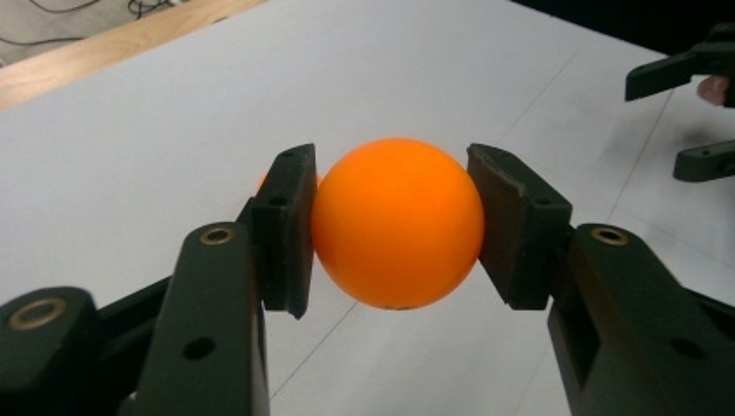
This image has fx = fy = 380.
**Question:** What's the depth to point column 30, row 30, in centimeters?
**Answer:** 155.9 cm

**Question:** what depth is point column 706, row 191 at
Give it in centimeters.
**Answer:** 27.6 cm

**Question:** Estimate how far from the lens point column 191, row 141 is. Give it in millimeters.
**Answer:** 272 mm

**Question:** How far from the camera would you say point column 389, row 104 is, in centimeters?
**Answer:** 31.4 cm

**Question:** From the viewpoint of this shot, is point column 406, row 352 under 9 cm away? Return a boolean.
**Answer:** False

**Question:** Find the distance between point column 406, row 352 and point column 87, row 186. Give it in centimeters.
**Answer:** 22.5 cm

